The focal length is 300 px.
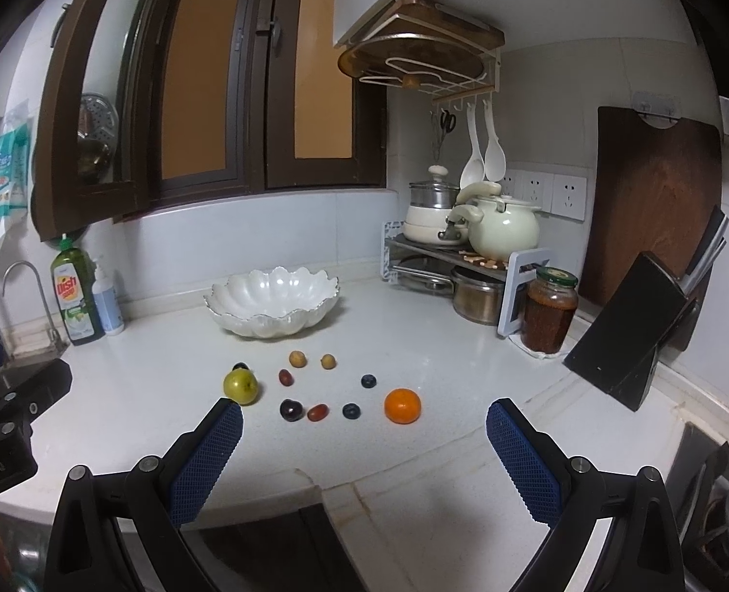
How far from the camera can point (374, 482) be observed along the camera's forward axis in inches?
10.20

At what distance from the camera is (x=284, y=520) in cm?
24.1

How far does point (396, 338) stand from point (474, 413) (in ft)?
0.72

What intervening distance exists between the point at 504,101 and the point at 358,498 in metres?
0.83

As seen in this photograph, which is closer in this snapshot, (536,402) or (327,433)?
(327,433)

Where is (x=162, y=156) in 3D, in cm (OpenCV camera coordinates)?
(-56.8, -40.4, 63.8)

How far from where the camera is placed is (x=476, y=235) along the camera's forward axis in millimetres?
569

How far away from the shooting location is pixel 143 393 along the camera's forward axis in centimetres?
35.9

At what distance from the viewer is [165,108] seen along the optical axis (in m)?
0.59

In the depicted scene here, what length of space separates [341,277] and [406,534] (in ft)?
2.26

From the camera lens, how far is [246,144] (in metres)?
0.68

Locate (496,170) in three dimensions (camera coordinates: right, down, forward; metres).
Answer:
(0.281, -0.273, 0.557)

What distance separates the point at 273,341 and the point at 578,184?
0.68 meters

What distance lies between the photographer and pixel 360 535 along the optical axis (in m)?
0.20

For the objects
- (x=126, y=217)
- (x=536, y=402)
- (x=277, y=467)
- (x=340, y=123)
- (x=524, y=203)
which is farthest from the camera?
(x=340, y=123)

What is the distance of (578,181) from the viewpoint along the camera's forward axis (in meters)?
0.46

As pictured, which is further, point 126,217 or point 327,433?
point 126,217

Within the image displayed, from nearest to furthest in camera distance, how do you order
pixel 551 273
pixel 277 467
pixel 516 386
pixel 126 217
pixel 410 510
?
pixel 410 510 < pixel 277 467 < pixel 516 386 < pixel 551 273 < pixel 126 217

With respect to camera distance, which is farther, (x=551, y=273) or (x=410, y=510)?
(x=551, y=273)

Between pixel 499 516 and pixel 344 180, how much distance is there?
0.83m

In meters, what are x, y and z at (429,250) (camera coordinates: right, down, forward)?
(0.144, -0.101, 0.647)

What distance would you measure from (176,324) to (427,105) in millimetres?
885

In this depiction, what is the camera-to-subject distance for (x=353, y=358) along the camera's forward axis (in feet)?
1.57
